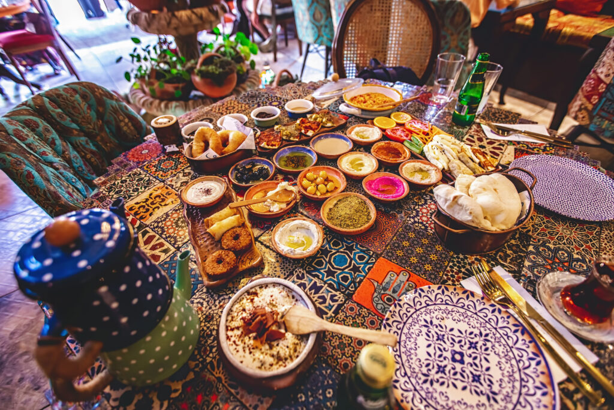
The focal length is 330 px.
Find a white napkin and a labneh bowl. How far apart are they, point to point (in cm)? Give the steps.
White napkin: pixel (550, 319), depth ≈ 41.6 cm
Labneh bowl: pixel (276, 374), depth ≈ 35.7 cm
Offset in the image plane ≈ 34.6 cm
Depth offset = 41.6 − 35.7 = 5.9 cm
Total distance = √(offset in the image plane² + depth offset²) = √(34.6² + 5.9²) = 35.1 cm
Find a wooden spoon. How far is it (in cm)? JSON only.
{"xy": [317, 325], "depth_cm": 38.0}
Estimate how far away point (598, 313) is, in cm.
40.4
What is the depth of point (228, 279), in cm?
48.3
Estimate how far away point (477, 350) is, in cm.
39.0
